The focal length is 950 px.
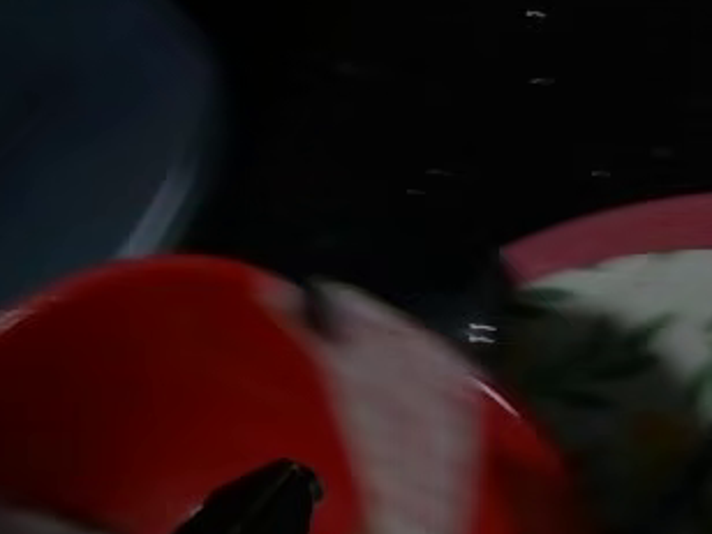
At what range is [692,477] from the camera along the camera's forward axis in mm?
153

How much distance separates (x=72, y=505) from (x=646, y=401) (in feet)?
0.386

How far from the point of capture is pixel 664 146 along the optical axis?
0.218 meters

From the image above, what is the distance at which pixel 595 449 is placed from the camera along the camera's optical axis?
169mm

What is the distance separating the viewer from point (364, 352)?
0.161 meters

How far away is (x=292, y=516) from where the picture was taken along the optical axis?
0.102 meters

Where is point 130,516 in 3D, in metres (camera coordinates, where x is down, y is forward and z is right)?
(0.052, 0.198, -0.046)

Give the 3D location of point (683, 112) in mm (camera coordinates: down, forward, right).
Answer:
(-37, 221, 78)

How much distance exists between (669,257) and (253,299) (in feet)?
0.262

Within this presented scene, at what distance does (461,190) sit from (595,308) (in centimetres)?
7.8

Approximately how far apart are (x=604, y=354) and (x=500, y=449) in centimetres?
4.2

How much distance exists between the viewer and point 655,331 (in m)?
0.173

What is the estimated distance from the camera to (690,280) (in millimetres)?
173

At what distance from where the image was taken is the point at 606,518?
0.522 ft

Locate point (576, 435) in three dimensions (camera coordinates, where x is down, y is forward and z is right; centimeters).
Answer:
(3.2, 17.3, 4.2)

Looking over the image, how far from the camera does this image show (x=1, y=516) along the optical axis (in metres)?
0.194
